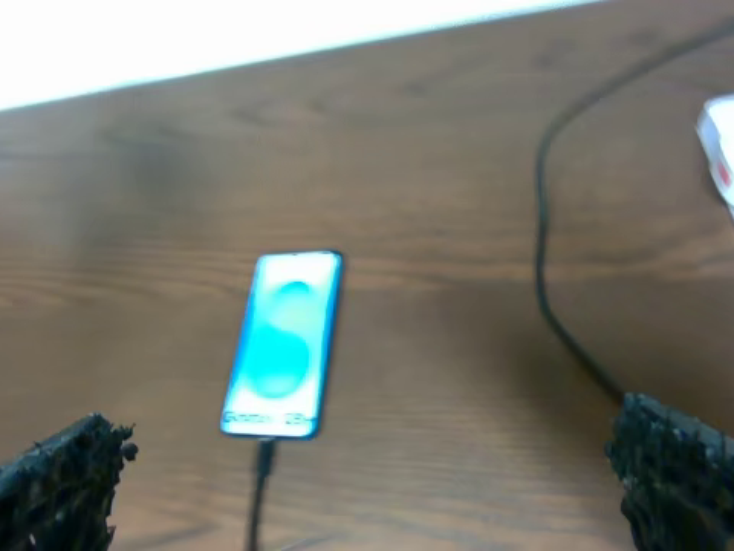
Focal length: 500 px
i need the depth for the surface at x=253, y=332 About 40.3 cm from the camera.
Estimate the real-world distance between the surface at x=253, y=332 and the surface at x=176, y=69. roughly 41.8 cm
i need the depth for the surface at x=643, y=271 Around 36.1 cm.
I'd like the distance from the camera to the surface at x=702, y=473. Close to 7.1 cm.
Which is at a greater distance from the camera, the surface at x=338, y=276 or the surface at x=176, y=69? I think the surface at x=176, y=69.
From where this photo was taken, how far away is the surface at x=490, y=176? Roughly 44.2 cm from the viewpoint.
